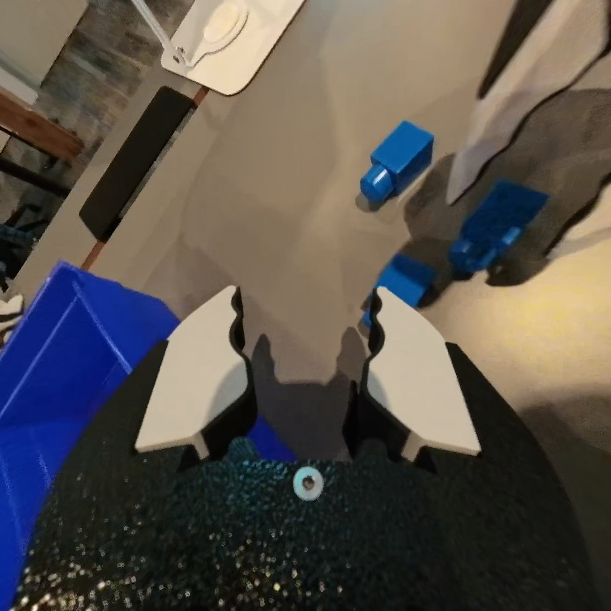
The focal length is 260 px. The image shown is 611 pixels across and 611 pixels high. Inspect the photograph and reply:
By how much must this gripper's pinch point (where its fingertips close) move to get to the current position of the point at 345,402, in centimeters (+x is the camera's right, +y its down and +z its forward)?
(3.3, 9.0, 7.0)

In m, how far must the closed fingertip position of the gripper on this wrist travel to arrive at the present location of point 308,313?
0.099

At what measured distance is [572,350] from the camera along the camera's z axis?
0.166m

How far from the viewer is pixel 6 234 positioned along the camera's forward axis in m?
1.511

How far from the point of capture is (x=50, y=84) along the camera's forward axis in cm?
236.3

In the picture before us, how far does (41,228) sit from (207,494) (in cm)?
260.0

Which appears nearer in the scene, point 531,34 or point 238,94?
point 531,34

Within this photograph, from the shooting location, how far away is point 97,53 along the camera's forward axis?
2.102m

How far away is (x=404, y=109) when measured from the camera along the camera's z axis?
24.2 cm

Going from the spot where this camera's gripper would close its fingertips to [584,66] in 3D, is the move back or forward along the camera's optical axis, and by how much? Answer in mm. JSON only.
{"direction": "back", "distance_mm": 43}

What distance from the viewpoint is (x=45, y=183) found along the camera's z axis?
144.6 centimetres

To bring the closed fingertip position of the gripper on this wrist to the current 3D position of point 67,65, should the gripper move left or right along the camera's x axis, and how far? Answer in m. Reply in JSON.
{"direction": "left", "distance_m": 2.135}

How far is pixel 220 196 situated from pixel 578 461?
38.7cm

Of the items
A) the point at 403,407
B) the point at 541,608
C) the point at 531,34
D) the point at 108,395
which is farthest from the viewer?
the point at 108,395

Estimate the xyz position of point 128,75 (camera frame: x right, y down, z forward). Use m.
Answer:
(-1.265, -1.646, 1.835)

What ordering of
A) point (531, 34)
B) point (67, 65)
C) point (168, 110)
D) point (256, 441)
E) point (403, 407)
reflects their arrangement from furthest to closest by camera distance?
1. point (67, 65)
2. point (168, 110)
3. point (256, 441)
4. point (531, 34)
5. point (403, 407)

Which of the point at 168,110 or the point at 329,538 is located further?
the point at 168,110

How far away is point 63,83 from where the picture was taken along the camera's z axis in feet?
7.412

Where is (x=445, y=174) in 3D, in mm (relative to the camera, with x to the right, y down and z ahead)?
(119, -111, 217)

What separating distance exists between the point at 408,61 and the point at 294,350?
0.989 feet

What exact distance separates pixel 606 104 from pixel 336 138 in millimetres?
202

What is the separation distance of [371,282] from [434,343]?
139mm

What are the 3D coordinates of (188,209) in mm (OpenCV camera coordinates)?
(-151, -124, 331)

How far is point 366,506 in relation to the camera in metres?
0.047

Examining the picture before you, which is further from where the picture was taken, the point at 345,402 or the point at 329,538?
the point at 345,402

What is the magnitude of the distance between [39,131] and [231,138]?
2322mm

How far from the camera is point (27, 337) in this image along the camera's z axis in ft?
0.796
